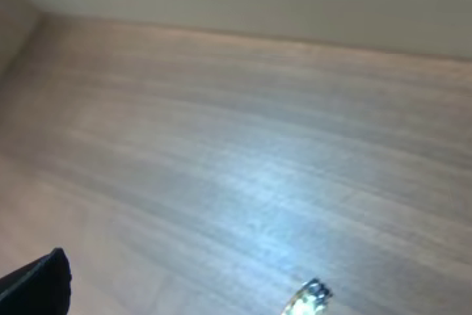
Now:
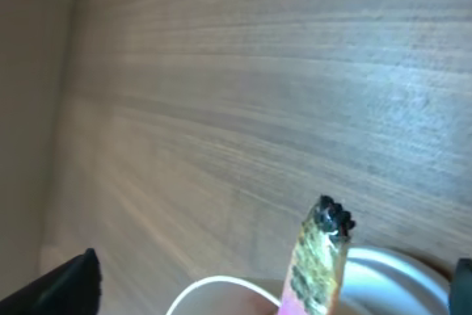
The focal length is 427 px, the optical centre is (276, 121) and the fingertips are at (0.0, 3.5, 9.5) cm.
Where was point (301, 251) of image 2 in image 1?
[292, 309]
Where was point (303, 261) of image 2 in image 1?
out of view
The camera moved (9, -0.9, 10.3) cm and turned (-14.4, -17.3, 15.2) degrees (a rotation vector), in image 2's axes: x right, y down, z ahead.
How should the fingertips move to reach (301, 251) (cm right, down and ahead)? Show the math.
Same point in image 1: (292, 309)
Lens distortion: small
Without the rotation = (292, 309) rotated by (14.4, 17.3, -15.2) degrees = (456, 173)
Disparity in x = 456 - 301 = 155 px
Pixels from centre = 456 - 276 = 180 px
Depth = (focal length * move right - pixels from centre * move ahead) / disparity = (427 * 9 - 180 * 10.3) / 155 = (3843 - 1854) / 155 = 1989 / 155 = 12.8 cm
Right of the camera = (x - centre x) * depth / focal length = (301 - 276) * 12.8 / 427 = 0.7 cm
Down from the camera = (y - centre y) * depth / focal length = (251 - 121) * 12.8 / 427 = 3.9 cm
Offset = (right, down, depth) - fingertips = (0.7, 3.9, 12.8) - (0.0, 3.5, 9.5) = (0.7, 0.4, 3.3) cm
Between the fingers? no
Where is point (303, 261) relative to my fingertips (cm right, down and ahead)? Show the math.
Same point in image 1: out of view, so can't triangulate
Depth: about 13.2 cm
Right of the camera = (x - centre x) * depth / focal length = (303 - 276) * 13.2 / 427 = 0.8 cm
Down from the camera = (y - centre y) * depth / focal length = (261 - 121) * 13.2 / 427 = 4.3 cm
Offset = (right, down, depth) - fingertips = (0.8, 4.3, 13.2) - (0.0, 3.5, 9.5) = (0.8, 0.8, 3.7) cm
Between the fingers? no
